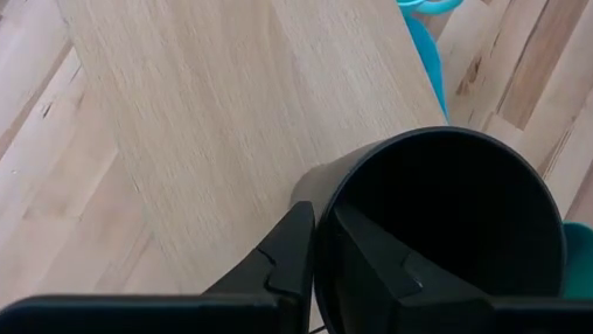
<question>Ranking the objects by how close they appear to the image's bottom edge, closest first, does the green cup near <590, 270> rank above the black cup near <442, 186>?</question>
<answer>Yes.</answer>
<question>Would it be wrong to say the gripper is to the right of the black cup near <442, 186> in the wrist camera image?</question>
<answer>Yes.</answer>
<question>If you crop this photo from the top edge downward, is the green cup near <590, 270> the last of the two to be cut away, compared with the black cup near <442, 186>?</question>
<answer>Yes.</answer>
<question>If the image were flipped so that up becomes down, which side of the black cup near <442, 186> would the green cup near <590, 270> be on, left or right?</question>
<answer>Right.</answer>
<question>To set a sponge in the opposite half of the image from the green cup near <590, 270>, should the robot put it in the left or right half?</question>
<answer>Left.</answer>
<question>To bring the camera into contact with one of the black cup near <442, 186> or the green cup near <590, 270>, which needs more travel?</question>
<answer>The green cup.</answer>
